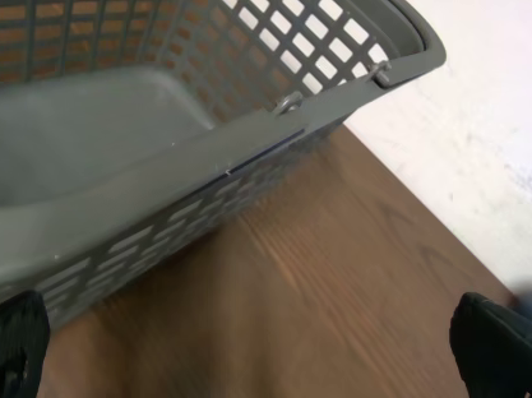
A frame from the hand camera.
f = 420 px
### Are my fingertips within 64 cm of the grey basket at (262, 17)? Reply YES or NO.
YES.

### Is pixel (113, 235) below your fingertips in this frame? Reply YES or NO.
NO.

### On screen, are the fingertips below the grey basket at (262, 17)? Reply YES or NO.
YES.

